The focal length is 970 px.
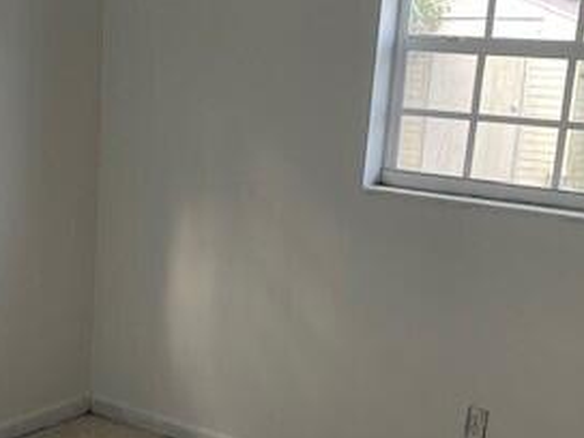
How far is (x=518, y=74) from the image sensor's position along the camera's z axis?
308 cm

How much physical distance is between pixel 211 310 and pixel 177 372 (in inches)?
12.6

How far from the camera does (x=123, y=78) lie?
12.1ft

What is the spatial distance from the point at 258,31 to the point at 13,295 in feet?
4.30

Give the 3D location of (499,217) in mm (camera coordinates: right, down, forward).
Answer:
(624, 0, 3025)

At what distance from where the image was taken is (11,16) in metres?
3.31

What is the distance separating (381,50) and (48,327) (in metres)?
1.64

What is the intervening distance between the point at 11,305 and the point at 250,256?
0.91 meters

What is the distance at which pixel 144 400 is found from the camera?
3.83 m

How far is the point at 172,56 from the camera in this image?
3554 millimetres

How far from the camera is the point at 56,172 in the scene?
3613mm

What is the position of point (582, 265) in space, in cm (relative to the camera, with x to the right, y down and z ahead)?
(84, 14, 292)

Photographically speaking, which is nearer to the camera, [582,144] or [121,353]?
[582,144]

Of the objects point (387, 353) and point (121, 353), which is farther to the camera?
point (121, 353)

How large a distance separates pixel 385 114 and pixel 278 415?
114 centimetres

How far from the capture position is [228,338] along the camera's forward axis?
3579 millimetres

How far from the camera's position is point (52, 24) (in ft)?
11.4

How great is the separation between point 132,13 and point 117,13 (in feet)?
0.24

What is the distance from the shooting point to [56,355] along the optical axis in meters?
3.76

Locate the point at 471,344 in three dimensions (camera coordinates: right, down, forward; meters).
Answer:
(0.56, 0.40, 3.11)

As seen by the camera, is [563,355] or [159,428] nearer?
[563,355]
